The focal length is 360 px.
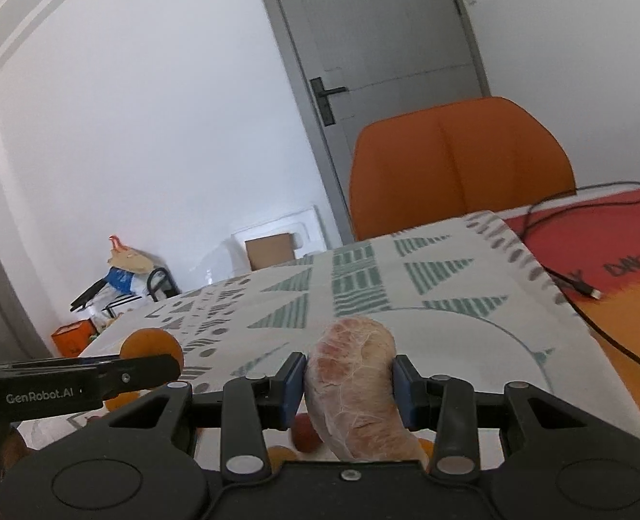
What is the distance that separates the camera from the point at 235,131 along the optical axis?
5.441 ft

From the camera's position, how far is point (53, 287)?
213.6cm

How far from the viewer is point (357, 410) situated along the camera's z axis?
0.106 metres

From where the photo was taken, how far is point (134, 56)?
5.000ft

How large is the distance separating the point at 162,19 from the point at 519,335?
2.044 meters

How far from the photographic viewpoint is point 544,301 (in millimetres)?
245

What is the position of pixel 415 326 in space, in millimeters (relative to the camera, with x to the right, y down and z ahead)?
(68, 47, 249)

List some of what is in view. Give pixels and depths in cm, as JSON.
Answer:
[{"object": "white plate", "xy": [475, 347], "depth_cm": 21.0}, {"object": "peeled segment", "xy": [355, 385], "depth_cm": 11.1}]

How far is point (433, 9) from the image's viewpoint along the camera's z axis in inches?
52.28

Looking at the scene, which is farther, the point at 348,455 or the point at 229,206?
the point at 229,206

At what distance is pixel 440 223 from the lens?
19.50 inches

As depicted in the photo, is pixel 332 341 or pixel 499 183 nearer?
pixel 332 341

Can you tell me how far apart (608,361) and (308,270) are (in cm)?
38.7

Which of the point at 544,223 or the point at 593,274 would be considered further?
the point at 544,223

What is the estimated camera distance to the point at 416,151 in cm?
71.8

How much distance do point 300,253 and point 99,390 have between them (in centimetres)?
169.5

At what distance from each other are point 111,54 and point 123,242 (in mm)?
1117

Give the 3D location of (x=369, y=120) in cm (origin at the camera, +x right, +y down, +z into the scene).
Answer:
(22.1, -65.1, 157.3)
